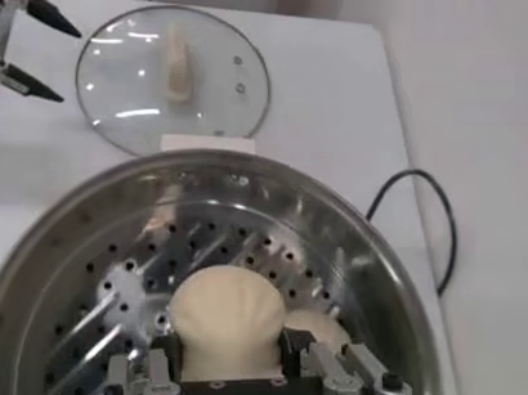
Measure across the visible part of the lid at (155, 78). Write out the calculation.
Actual size ≈ 28.0 cm
Endpoints: (77, 93), (263, 59)
Apparent size = sqrt((263 - 77)^2 + (93 - 59)^2) = 189 px
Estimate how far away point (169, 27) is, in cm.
64.1
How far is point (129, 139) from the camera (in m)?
0.565
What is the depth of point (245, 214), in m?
0.385
